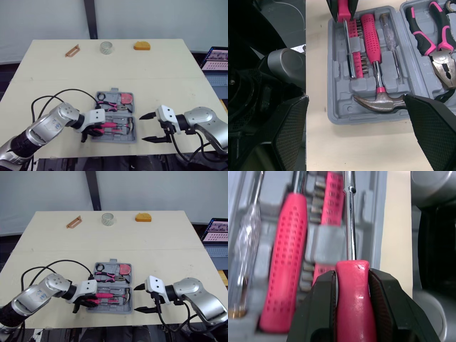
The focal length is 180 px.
[request] How far is the pink screwdriver at pixel column 284, row 264 located from the bit driver at pixel column 353, row 309?
[reply] ~6.8cm
[request] How far away from the viewer does the bit driver at pixel column 353, row 309 sit?
[reply] Approximately 7.7cm.
[request] Tell me whether point column 421, row 200 is closer to the camera than the pink screwdriver at pixel column 284, row 264. Answer yes or no.
[reply] No
